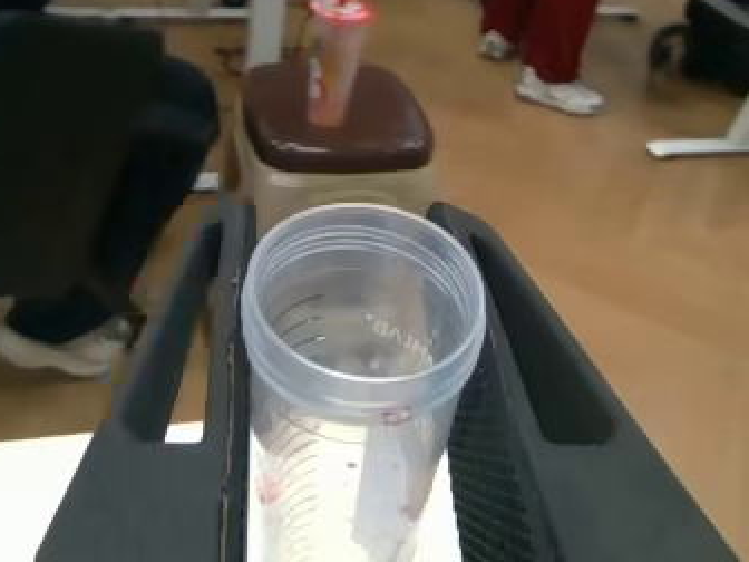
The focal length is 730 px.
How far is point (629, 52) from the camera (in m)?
2.544
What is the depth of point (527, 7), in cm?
229.9
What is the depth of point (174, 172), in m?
1.131
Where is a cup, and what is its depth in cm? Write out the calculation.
Pixel: (342, 16)
Endpoints: (336, 126), (341, 1)
Size in the image = sqrt((341 - 336)^2 + (126 - 1)^2) = 125 px
Physical size ≈ 18.2 cm
Distance from the camera = focal length * physical size / size in the image = 730 * 18.2 / 125 = 106.3 cm
